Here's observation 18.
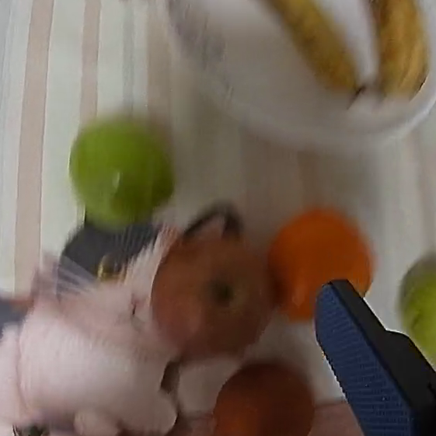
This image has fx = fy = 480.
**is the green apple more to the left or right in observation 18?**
Left

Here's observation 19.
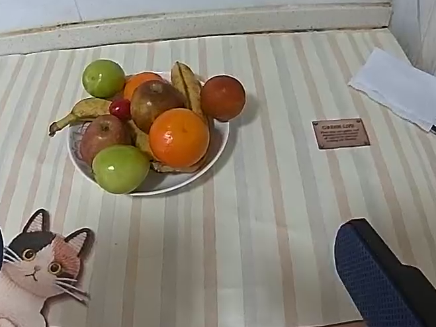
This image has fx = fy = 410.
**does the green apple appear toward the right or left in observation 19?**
Left

